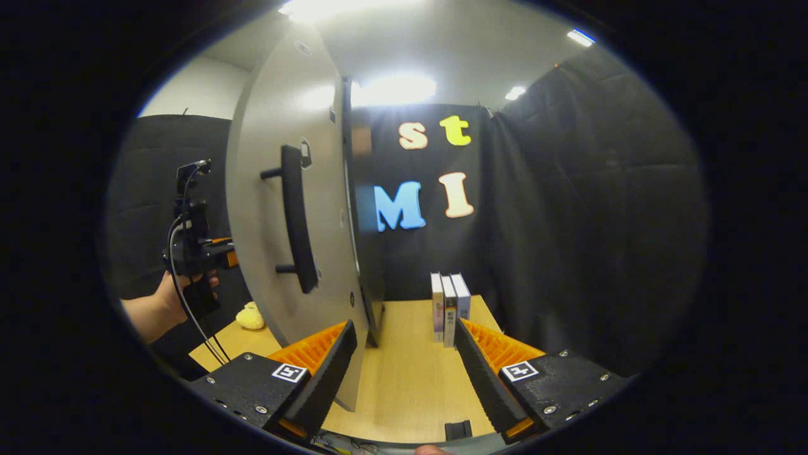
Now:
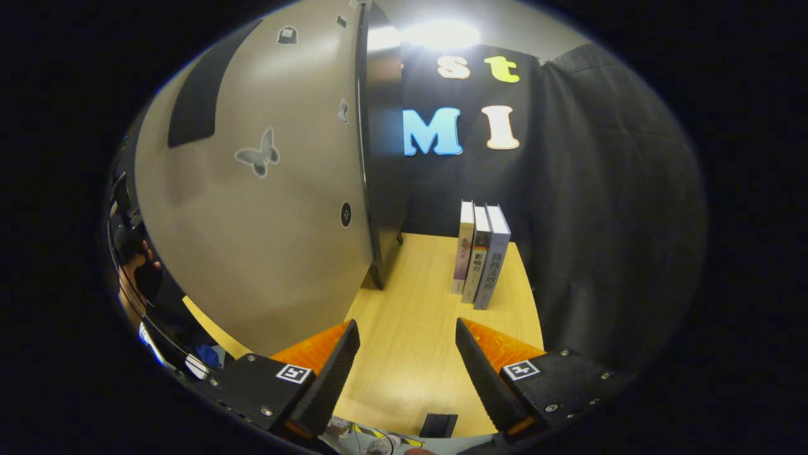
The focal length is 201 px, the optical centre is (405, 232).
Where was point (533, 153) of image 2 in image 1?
[486, 215]
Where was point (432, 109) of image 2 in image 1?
[396, 184]
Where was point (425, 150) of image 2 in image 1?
[393, 226]
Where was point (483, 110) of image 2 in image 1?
[440, 179]
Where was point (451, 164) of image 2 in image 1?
[416, 236]
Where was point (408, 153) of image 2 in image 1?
[380, 229]
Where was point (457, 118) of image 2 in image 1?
[418, 191]
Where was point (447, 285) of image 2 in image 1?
[429, 337]
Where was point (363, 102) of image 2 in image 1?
[354, 209]
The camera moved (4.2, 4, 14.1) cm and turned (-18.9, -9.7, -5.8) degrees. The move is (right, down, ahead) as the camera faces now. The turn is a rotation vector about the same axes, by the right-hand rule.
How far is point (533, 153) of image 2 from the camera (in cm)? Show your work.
Same point in image 1: (486, 215)
Lens distortion: too large to triangulate
Estimated depth ≈ 74.3 cm
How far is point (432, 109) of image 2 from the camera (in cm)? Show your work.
Same point in image 1: (396, 184)
Lens distortion: too large to triangulate
Estimated depth ≈ 81.9 cm
